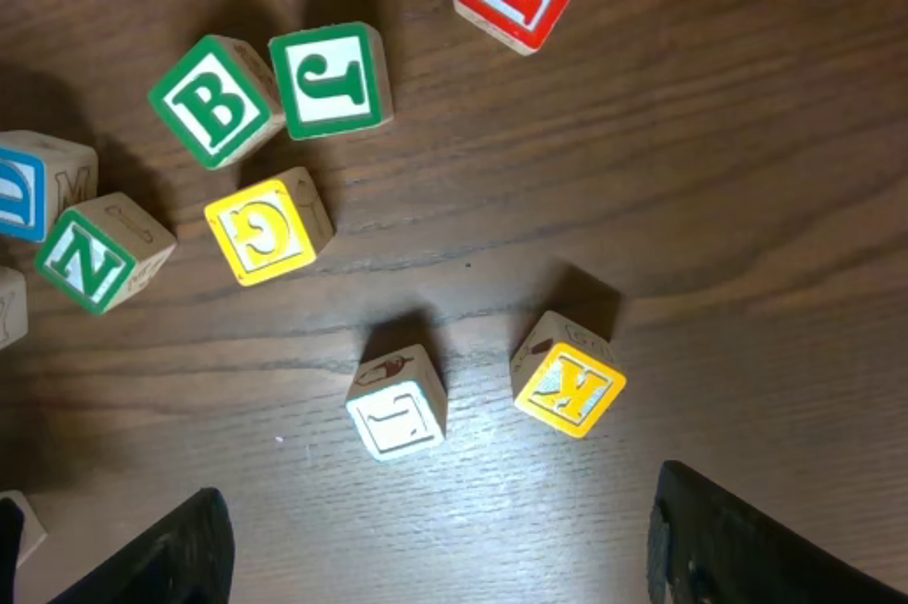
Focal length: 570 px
Planning a pinch grasp on the yellow block at pixel (568,394): how wide is it? Answer in metres. No need to be exact.
0.03 m.
